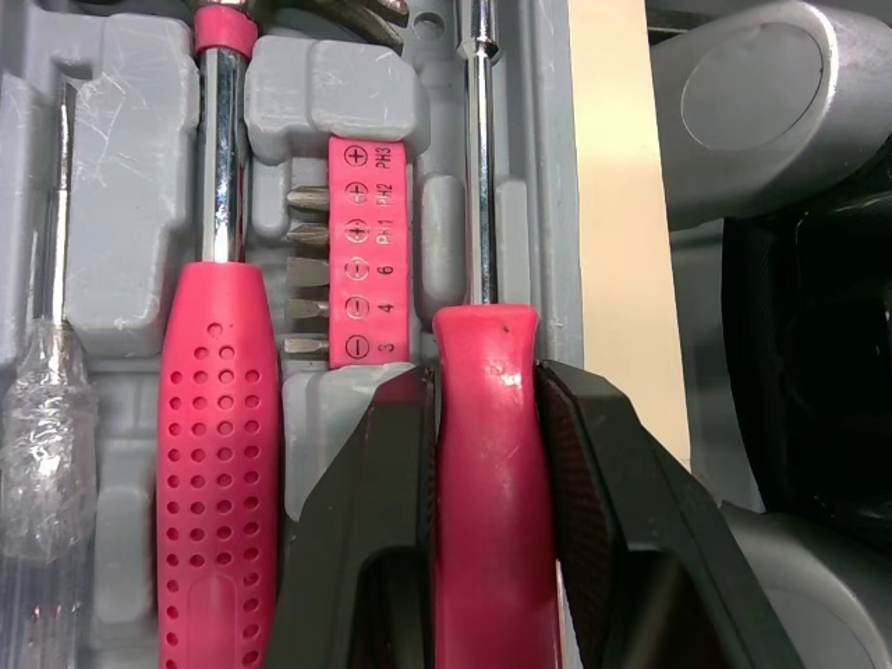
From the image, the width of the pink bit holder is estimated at 17 mm.
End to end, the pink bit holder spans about 48 mm.
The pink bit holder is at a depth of 114 mm.
